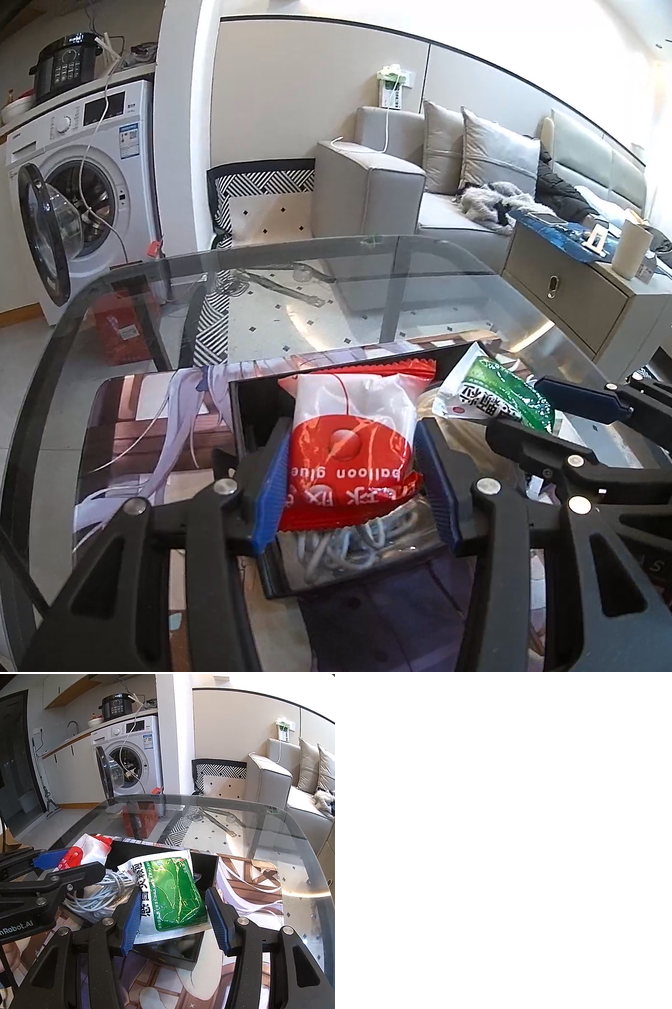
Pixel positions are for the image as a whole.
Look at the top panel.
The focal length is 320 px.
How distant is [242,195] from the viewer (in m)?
1.426

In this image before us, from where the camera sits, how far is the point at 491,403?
13.6 centimetres

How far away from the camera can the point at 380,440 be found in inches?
4.17

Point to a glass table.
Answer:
(413, 290)

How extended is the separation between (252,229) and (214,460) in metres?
1.598

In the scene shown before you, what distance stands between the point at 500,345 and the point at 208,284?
398mm

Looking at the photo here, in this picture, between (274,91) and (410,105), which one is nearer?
(274,91)

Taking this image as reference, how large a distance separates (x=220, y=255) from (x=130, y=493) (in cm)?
39.2

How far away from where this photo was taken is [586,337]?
604mm

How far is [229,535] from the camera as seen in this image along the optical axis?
6.2 centimetres

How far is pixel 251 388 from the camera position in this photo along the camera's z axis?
0.595 ft

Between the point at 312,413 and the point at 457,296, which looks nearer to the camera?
the point at 312,413

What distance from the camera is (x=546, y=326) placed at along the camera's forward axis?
384 mm

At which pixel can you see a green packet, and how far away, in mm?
(494, 398), 138 mm

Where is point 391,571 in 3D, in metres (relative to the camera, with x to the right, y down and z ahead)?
(0.025, 0.118, 0.125)

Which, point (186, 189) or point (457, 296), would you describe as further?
point (186, 189)

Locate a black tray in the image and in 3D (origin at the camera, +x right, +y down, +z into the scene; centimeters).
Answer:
(252, 409), at (-5.2, 4.5, 19.0)

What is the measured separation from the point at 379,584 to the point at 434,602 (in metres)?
0.038

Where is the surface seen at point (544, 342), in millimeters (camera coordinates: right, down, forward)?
(278, 7, 358)

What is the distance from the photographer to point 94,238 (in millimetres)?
836

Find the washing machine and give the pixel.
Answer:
[87, 196]

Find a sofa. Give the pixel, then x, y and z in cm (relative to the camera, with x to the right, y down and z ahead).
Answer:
(442, 211), at (39.7, -47.4, 108.8)
